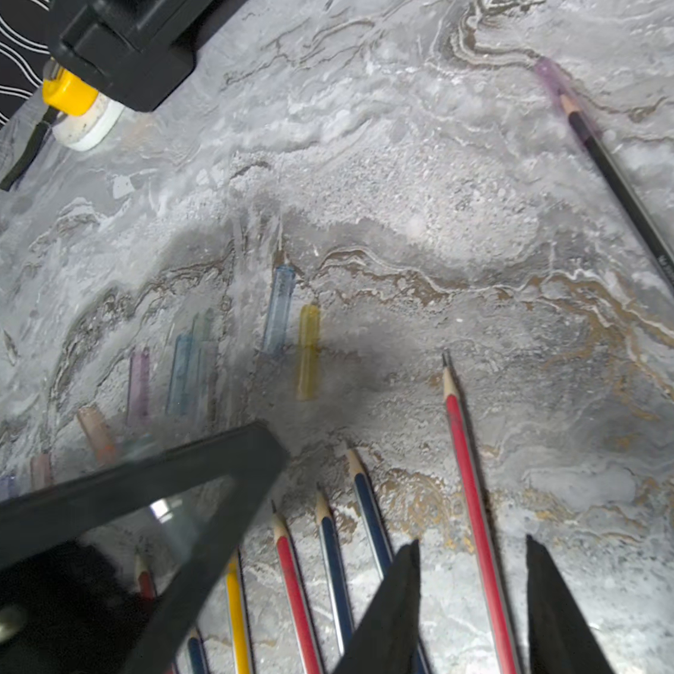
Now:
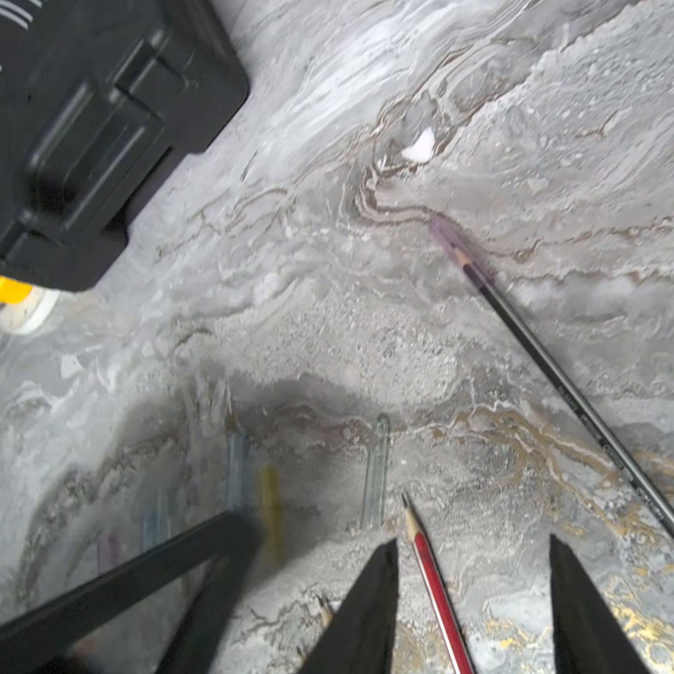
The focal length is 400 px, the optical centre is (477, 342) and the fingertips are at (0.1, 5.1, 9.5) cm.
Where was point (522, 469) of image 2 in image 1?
[594, 343]
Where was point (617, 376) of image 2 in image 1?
out of view
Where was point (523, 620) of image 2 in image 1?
[565, 496]
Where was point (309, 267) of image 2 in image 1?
[387, 107]
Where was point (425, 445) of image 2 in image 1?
[487, 305]
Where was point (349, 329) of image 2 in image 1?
[422, 177]
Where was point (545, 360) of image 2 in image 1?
[652, 230]
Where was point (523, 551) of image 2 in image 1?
[579, 427]
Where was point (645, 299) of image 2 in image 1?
out of view
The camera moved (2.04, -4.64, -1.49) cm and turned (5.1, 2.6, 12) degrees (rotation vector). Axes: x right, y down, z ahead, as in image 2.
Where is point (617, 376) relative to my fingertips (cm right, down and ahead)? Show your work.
In image 1: out of view, so can't triangulate
Depth ≈ 16.6 cm
Right of the camera = (x - centre x) · depth / focal length = (617 - 477) · 16.6 / 400 = 5.8 cm
Down from the camera = (y - centre y) · depth / focal length = (376 - 342) · 16.6 / 400 = 1.4 cm
Offset = (right, down, depth) - fingertips = (5.8, 1.4, 16.6) - (0.1, 5.1, 9.5) = (5.7, -3.7, 7.1) cm
Is that point where the fingertips would close? no
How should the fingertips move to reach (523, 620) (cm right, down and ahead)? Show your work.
In image 1: (565, 496)
Lens distortion: small, but non-square pixels can throw off triangulation
Depth ≈ 16.5 cm
Right of the camera ≈ 1.9 cm
Down from the camera ≈ 10.8 cm
Offset = (right, down, depth) - fingertips = (1.9, 10.8, 16.5) - (0.1, 5.1, 9.5) = (1.8, 5.7, 7.0) cm
Is that point where the fingertips would close? no
